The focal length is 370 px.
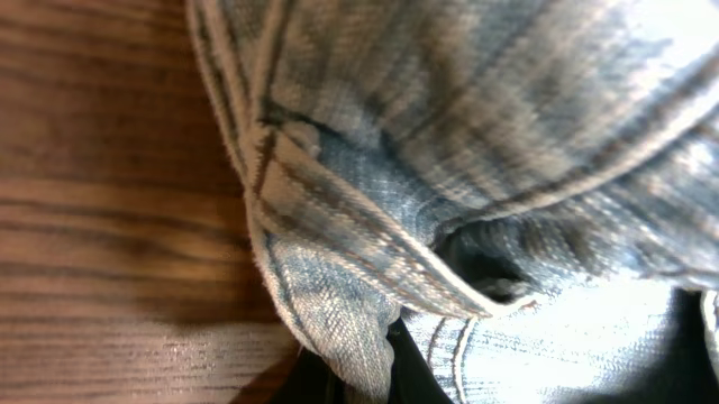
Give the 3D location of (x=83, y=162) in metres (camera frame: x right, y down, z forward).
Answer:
(-0.059, -0.009, 0.077)

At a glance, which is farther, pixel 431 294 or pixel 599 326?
pixel 599 326

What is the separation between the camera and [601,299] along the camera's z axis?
12.2 centimetres

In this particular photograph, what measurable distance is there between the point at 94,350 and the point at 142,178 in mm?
45

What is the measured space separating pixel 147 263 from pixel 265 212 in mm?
35

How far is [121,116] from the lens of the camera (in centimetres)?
7.6

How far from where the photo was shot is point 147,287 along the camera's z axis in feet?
0.29

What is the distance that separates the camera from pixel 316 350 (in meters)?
0.07

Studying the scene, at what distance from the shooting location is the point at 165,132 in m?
0.08

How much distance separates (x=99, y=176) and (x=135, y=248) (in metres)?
0.02

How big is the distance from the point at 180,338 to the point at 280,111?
0.211ft

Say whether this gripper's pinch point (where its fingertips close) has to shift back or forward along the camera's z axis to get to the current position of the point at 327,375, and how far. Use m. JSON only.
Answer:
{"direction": "back", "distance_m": 0.031}

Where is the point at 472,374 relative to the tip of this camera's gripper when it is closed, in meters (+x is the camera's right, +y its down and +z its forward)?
(0.037, 0.022, 0.022)

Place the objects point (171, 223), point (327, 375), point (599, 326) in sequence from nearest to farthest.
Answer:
point (327, 375)
point (171, 223)
point (599, 326)

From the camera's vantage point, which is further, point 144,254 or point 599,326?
point 599,326

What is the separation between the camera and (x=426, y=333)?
0.11 m

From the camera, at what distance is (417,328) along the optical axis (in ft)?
0.35

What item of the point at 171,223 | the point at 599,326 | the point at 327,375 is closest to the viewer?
the point at 327,375

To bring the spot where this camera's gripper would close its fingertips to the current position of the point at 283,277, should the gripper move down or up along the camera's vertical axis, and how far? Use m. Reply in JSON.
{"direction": "up", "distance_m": 0.018}

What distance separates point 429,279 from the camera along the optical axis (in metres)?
0.08

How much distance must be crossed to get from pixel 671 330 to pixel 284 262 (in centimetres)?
14.8

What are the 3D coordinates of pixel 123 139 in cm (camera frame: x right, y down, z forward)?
(-5.1, -1.4, 7.8)

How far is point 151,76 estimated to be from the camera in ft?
0.25

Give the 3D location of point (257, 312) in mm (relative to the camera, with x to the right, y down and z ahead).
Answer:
(-27, 29, 96)

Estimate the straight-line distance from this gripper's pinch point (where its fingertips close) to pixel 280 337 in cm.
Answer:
2.2

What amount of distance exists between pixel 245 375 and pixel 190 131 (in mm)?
67
